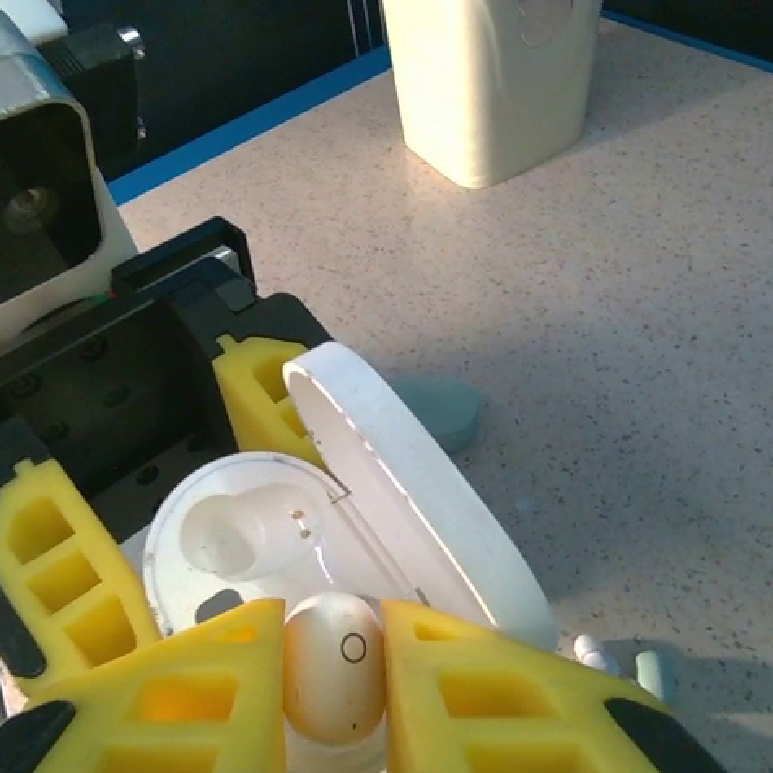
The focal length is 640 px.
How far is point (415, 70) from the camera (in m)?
0.480
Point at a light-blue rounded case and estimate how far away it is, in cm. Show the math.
Pixel: (446, 412)
Opposite edges: (423, 374), (475, 437)
Apparent size = sqrt((475 - 423)**2 + (437 - 374)**2) = 82 px
Physical size ~ 4.6 cm
Distance from the camera = focal length * physical size / apparent size = 640 * 4.6 / 82 = 35.9 cm
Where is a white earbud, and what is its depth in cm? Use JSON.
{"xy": [332, 668], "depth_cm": 8.4}
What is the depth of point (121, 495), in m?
0.170
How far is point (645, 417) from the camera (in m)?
0.353
